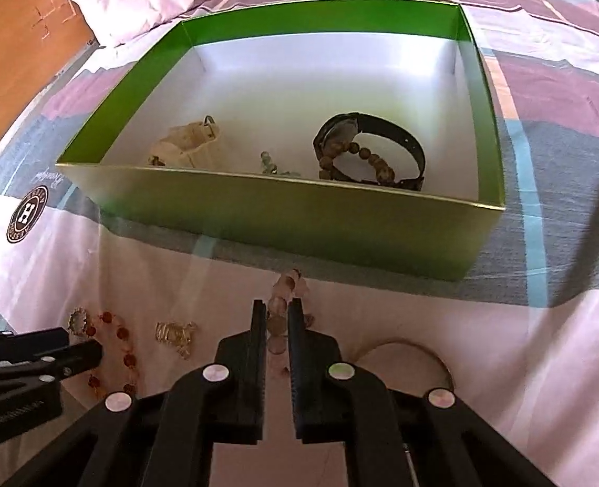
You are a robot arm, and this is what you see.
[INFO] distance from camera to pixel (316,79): 0.27 metres
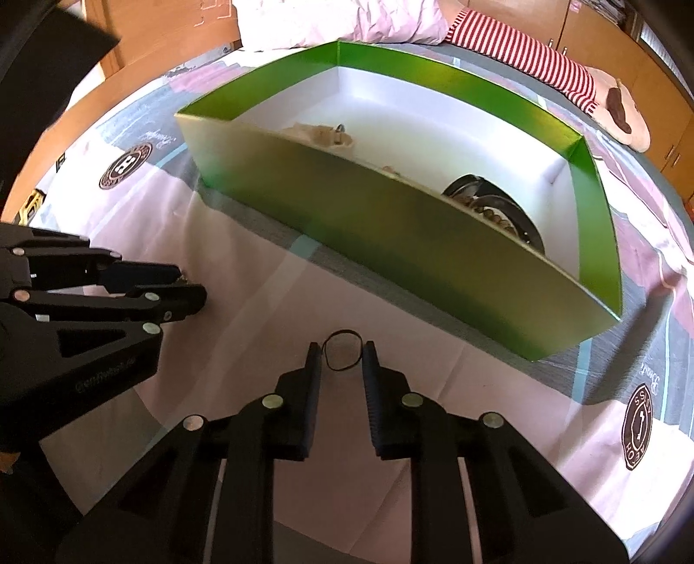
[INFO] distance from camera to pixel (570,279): 0.07 metres
